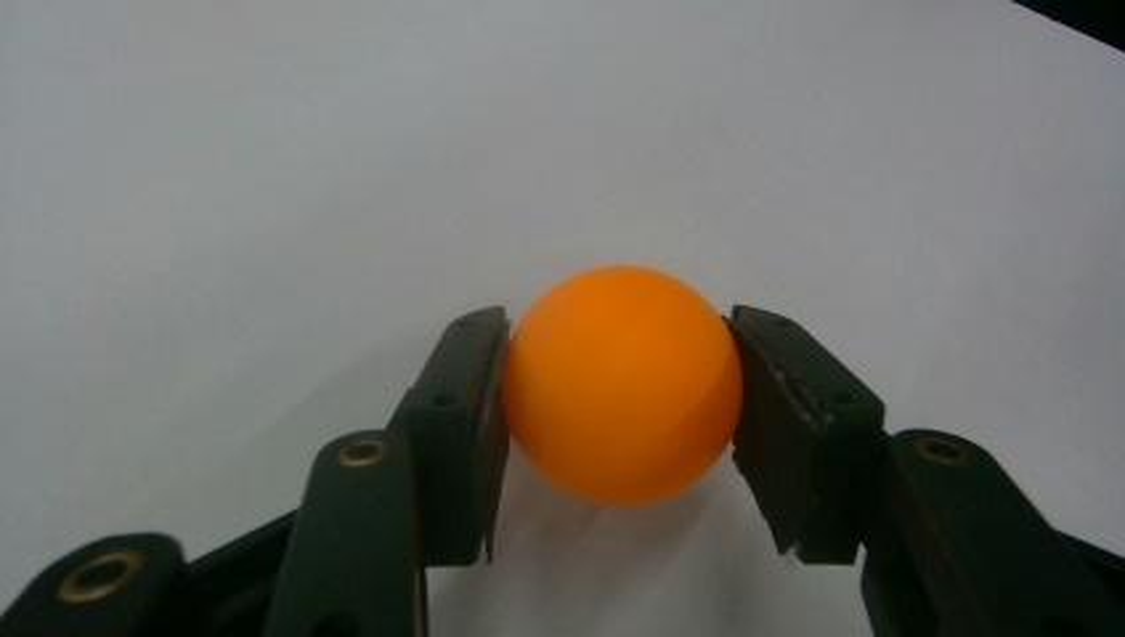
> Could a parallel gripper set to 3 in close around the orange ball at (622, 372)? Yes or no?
yes
